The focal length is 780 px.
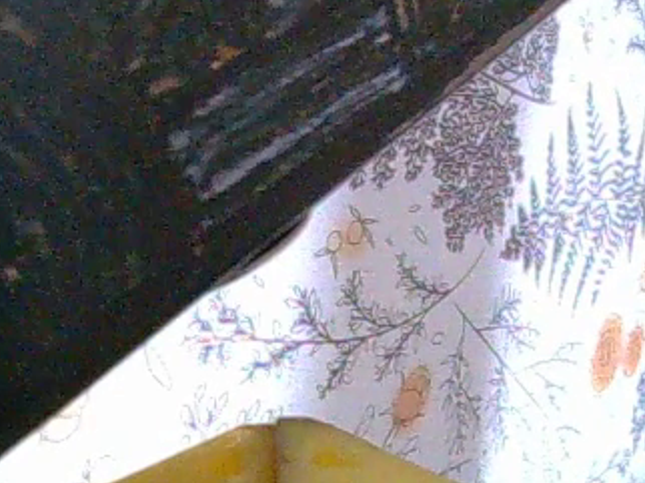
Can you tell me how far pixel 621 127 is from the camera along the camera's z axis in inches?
14.01

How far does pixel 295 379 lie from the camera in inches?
8.00

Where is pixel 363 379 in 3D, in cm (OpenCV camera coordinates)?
(1.1, 3.9, 22.8)

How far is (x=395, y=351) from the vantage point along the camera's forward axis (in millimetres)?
239

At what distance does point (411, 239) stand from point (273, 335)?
61mm

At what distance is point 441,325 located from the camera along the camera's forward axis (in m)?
0.26

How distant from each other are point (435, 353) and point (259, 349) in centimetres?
8.6

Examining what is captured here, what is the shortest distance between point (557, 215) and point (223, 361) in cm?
18.2

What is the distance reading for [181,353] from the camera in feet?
0.56

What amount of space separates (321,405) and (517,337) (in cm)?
11.9

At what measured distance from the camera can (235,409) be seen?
0.614 ft

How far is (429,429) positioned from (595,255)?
13.7 cm

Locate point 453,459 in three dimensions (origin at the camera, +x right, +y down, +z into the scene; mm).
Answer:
(45, 75, 282)

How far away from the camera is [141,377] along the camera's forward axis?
16.2 centimetres

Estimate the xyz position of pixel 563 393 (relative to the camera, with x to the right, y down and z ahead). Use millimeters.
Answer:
(104, 66, 355)

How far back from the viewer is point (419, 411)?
25.7 cm

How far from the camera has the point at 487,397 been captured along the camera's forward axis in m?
0.29
